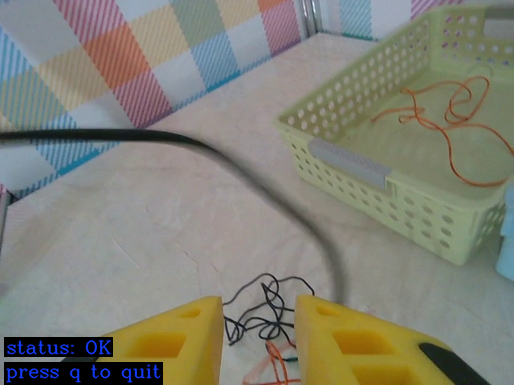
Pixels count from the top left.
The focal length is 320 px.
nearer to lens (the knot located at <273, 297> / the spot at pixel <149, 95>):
The knot located at <273, 297>
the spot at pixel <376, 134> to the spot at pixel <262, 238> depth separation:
2.1 inches
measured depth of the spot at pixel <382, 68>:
15.4 inches
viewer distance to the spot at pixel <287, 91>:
21.1 inches
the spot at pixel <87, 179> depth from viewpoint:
20.9 inches
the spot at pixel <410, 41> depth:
15.7 inches
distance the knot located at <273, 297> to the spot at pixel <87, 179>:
16.1 inches
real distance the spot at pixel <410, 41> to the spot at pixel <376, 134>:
5.3 inches
